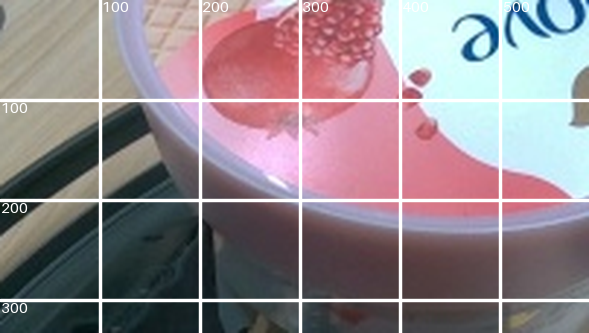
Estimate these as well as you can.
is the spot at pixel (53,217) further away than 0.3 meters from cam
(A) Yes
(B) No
(B) No

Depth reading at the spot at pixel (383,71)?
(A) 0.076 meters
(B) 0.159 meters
(A) 0.076 meters

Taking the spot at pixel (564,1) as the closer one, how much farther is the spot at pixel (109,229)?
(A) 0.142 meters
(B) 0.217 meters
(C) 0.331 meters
(A) 0.142 meters

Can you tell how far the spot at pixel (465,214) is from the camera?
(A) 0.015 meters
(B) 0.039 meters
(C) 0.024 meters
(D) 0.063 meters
(D) 0.063 meters

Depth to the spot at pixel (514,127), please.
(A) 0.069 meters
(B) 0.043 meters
(A) 0.069 meters

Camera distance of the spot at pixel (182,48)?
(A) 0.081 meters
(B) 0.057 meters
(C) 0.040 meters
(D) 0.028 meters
(A) 0.081 meters

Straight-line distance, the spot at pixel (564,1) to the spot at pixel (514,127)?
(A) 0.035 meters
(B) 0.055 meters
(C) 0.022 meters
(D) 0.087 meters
(C) 0.022 meters

